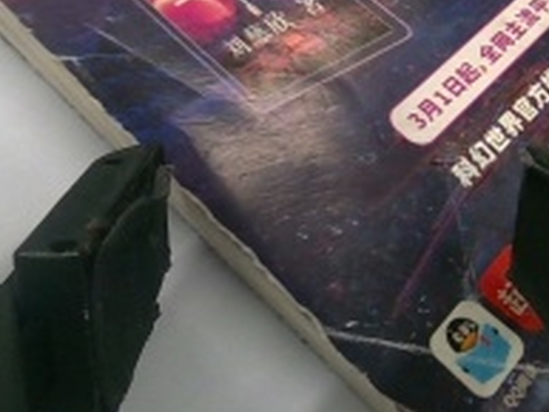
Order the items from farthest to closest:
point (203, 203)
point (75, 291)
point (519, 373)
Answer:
point (203, 203)
point (519, 373)
point (75, 291)

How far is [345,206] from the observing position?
0.116 metres

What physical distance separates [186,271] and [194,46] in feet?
0.155

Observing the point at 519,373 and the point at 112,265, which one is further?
the point at 519,373

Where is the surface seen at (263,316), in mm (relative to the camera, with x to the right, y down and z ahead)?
(-2, 20, 114)

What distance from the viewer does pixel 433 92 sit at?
5.08 inches

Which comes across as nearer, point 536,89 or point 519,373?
point 519,373

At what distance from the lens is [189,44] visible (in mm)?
128

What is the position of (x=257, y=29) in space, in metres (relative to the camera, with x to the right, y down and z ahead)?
(-0.004, -0.038, 0.131)

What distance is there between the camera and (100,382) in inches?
2.73

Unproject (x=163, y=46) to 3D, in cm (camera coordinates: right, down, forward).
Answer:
(-2.3, -3.3, 12.7)

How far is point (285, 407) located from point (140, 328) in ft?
0.123

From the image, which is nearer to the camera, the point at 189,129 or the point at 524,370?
the point at 524,370

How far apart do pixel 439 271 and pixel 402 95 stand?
0.039 meters

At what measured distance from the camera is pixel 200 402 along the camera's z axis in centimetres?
10.7

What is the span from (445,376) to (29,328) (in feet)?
0.225

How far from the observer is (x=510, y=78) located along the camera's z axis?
13.3 centimetres

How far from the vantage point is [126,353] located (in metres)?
0.076

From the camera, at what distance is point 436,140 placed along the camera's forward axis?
0.408 feet

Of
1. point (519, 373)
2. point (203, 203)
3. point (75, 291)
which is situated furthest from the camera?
point (203, 203)

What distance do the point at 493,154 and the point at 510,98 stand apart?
16 millimetres

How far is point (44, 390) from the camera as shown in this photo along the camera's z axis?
69 millimetres

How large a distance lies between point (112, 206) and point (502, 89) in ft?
0.301
